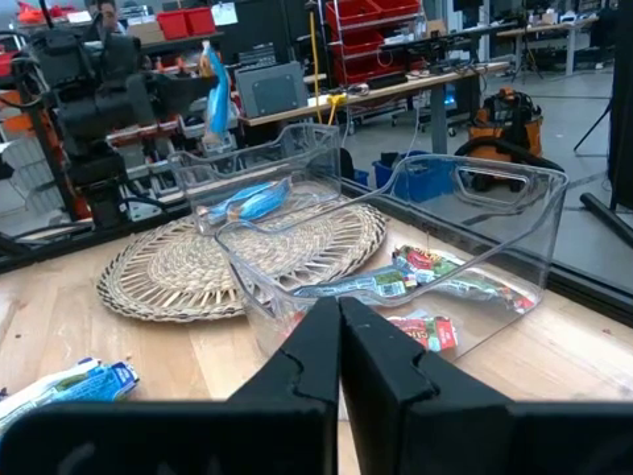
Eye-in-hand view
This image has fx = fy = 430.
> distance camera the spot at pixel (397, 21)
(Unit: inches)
178.9
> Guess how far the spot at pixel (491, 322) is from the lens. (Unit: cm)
35.0
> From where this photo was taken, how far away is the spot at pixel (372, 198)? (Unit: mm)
633
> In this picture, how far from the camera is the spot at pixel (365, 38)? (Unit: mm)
4581
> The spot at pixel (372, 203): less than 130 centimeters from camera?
yep
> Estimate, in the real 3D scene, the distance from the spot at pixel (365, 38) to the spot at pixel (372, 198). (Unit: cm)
447.6
